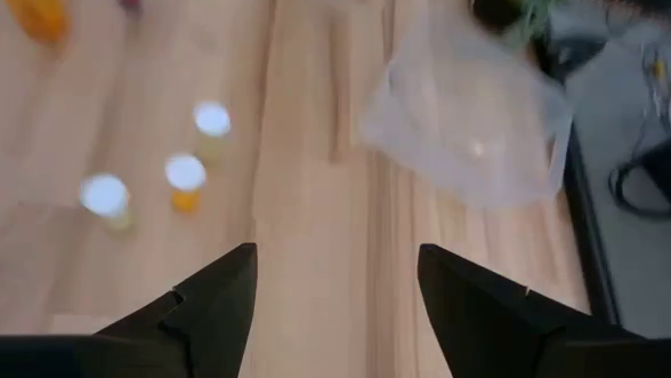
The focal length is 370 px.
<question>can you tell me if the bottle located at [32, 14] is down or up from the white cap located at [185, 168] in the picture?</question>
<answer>up</answer>
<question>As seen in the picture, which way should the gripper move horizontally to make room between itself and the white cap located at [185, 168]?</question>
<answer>right</answer>
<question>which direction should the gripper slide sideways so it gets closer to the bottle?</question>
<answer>left</answer>
